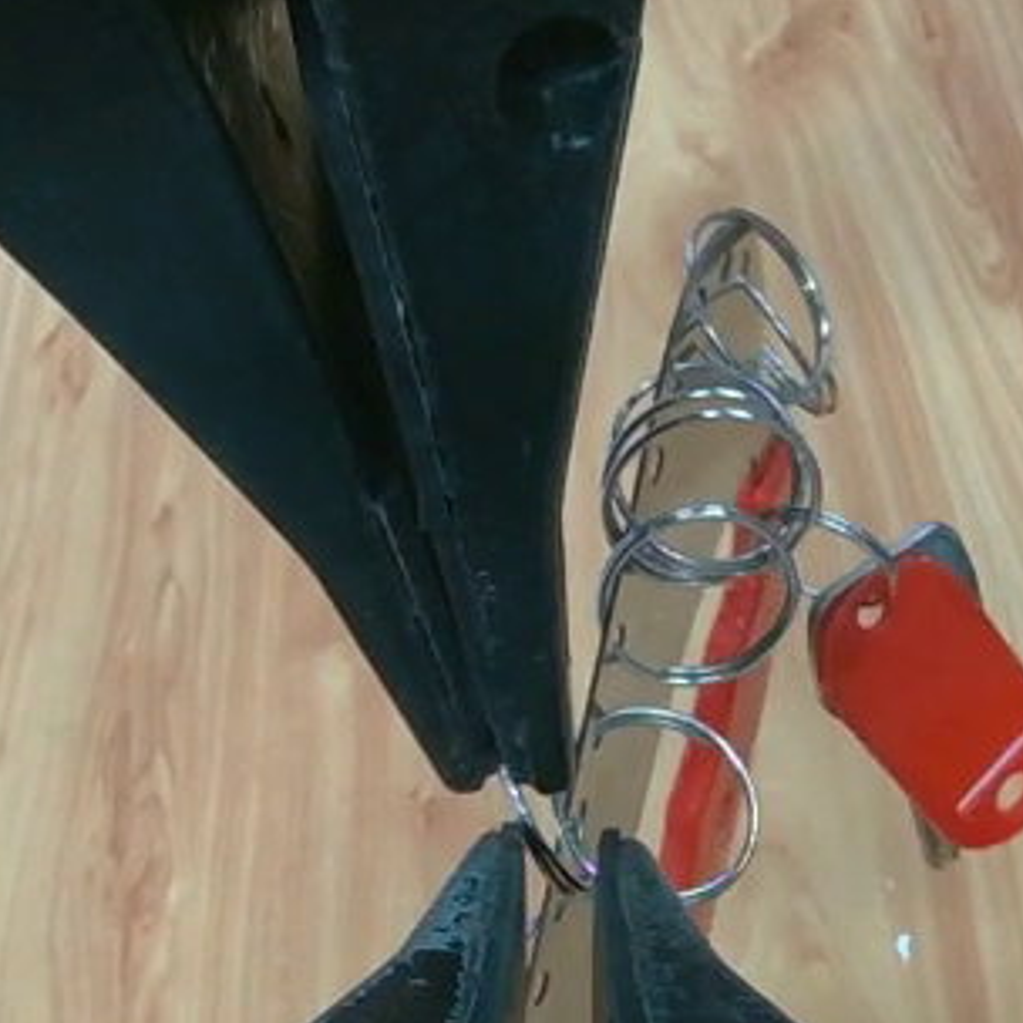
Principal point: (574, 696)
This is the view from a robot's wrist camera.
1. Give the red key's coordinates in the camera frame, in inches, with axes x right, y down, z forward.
(1.8, 0.0, 7.1)
